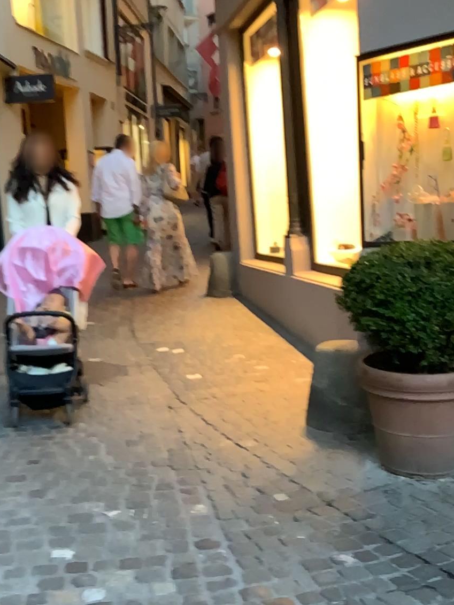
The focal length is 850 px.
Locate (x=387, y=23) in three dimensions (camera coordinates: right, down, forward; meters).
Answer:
(0.80, -1.39, 4.28)

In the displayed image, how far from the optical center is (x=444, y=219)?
13.9 ft

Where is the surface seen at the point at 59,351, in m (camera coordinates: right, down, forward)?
(-0.96, 0.28, 4.81)

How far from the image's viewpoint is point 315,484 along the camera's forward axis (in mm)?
3736

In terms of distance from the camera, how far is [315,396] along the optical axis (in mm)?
4643

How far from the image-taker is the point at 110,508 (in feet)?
11.5

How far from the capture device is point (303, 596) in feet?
8.95

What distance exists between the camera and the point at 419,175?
4.33 m

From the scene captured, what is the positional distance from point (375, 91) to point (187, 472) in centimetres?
215

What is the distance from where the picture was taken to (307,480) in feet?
12.4

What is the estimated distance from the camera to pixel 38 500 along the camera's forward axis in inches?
143

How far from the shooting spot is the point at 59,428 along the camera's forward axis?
15.3ft

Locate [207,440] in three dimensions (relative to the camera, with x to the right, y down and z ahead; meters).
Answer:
(-0.10, 0.72, 4.41)
